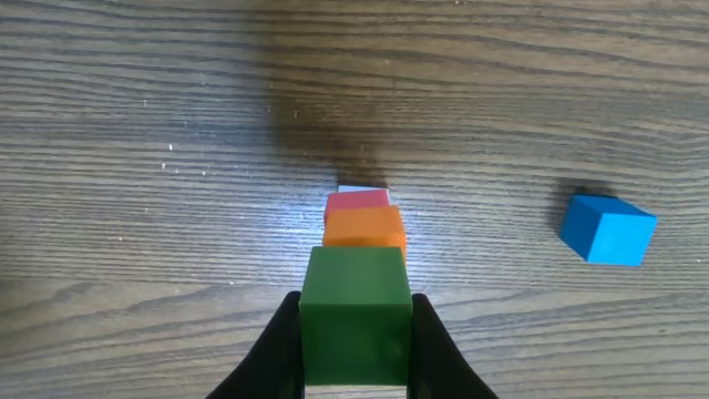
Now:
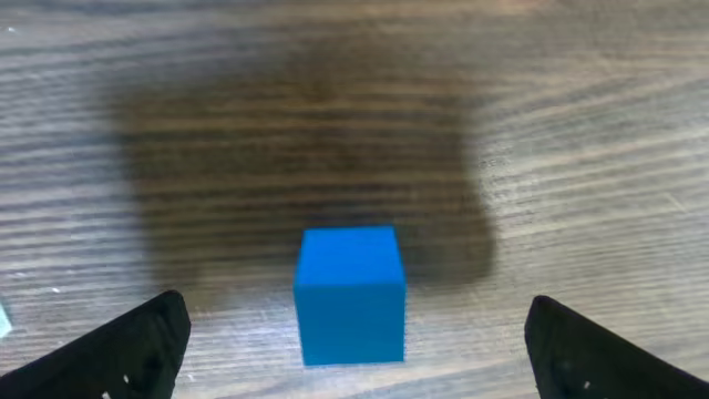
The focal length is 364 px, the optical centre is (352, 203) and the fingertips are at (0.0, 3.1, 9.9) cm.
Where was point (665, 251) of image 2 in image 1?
out of view
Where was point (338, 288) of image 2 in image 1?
[625, 218]
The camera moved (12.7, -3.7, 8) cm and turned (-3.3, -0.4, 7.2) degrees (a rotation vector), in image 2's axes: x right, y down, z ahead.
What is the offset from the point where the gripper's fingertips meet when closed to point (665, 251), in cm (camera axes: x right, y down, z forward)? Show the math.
In image 1: out of view, so can't triangulate
Depth by eye: about 11.2 cm
Right of the camera = (x - centre x) * depth / focal length = (665 - 352) * 11.2 / 364 = 9.6 cm
Down from the camera = (y - centre y) * depth / focal length = (251 - 203) * 11.2 / 364 = 1.5 cm
From the fingertips = (right, down, depth) - fingertips = (9.6, 1.5, 11.2) - (0.0, 3.1, 9.9) = (9.6, -1.6, 1.3) cm
Between the fingers? no
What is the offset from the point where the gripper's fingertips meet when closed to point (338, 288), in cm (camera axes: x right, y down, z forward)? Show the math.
In image 1: (625, 218)
Lens distortion: small
Without the rotation = (625, 218) rotated by (3.3, 0.4, -7.2) degrees = (628, 162)
Disparity in x = 628 - 338 = 290 px
Pixels from centre = 628 - 352 = 276 px
Depth = (focal length * move right - pixels from centre * move ahead) / disparity = (364 * 12.7 - 276 * 8) / 290 = (4622.8 - 2208) / 290 = 2414.8 / 290 = 8.3 cm
Right of the camera = (x - centre x) * depth / focal length = (338 - 352) * 8.3 / 364 = -0.3 cm
Down from the camera = (y - centre y) * depth / focal length = (288 - 203) * 8.3 / 364 = 1.9 cm
From the fingertips = (right, down, depth) - fingertips = (-0.3, 1.9, 8.3) - (0.0, 3.1, 9.9) = (-0.3, -1.2, -1.6) cm
Between the fingers? maybe
